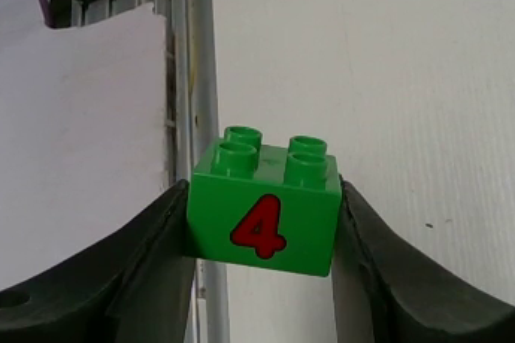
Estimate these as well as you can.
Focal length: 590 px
[request] How far are the fingers' ends from the green brick?
[reply] 2.8 centimeters
